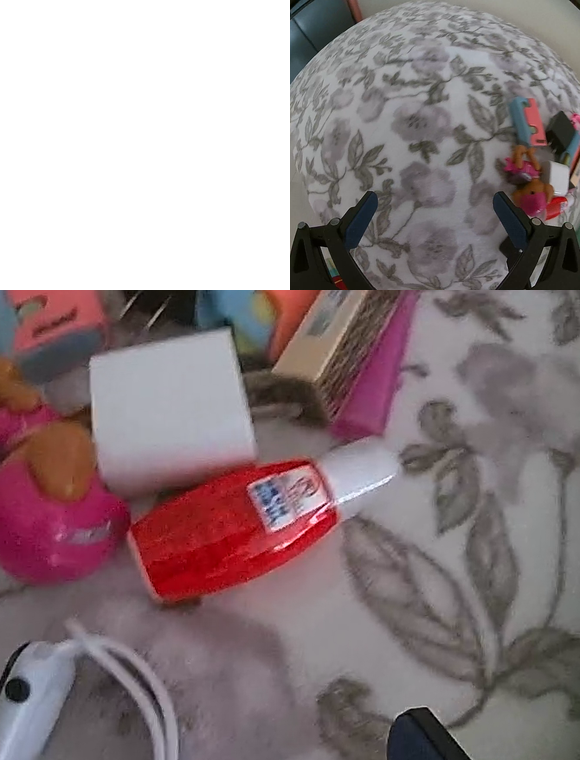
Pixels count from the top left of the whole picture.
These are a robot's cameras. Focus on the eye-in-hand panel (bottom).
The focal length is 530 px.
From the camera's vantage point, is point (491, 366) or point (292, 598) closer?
point (292, 598)

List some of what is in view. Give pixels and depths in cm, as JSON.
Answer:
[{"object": "pink toy dog", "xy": [40, 479], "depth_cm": 11.8}, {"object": "white smartwatch", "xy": [66, 738], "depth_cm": 12.9}, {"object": "white charger cube", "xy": [172, 415], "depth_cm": 13.7}, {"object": "red glue bottle", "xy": [240, 524], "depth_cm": 13.3}, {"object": "patterned box", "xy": [353, 312], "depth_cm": 14.7}]

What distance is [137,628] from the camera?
0.142 meters

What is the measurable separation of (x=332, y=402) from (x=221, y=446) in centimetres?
3.6

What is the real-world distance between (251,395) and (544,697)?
0.405 ft

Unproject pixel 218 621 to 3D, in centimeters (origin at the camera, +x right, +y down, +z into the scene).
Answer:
(-1.9, 2.7, 14.3)

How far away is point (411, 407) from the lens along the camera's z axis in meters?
0.171

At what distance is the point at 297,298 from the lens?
15.9cm

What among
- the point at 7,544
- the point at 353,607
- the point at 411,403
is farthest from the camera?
the point at 411,403

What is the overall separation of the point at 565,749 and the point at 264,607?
10.0 cm

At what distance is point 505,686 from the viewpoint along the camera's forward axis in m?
0.139

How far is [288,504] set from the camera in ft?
0.446

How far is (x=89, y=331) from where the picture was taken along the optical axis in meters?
0.163

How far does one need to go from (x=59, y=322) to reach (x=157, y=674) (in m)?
0.120

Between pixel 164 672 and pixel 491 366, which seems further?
pixel 491 366

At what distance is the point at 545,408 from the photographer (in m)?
0.173

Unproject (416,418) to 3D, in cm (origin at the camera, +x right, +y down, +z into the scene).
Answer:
(4.2, -3.4, 16.9)

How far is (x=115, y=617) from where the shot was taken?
0.143m
